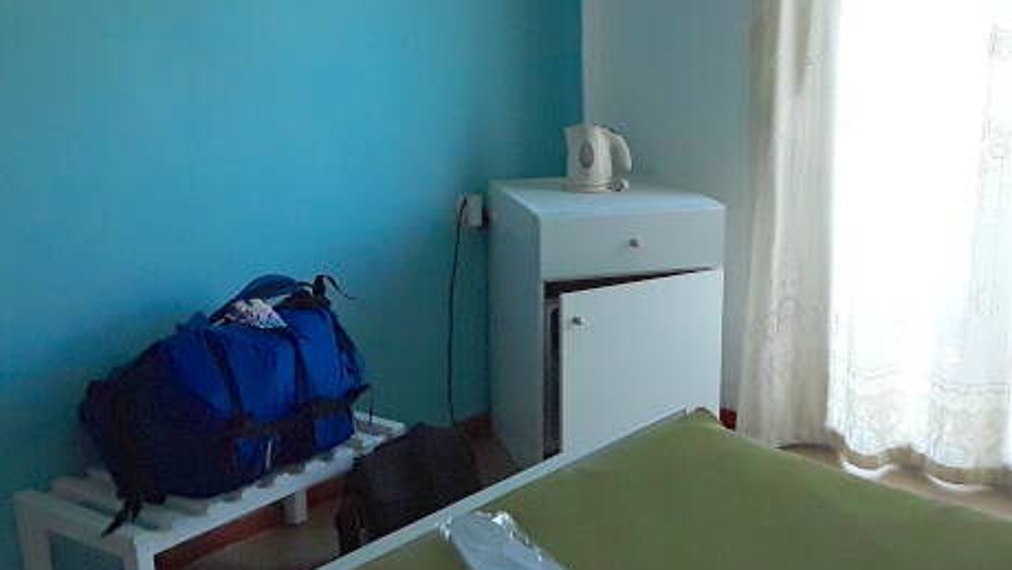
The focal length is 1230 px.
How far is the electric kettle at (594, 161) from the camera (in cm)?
332.8
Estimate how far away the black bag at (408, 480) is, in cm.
258.8
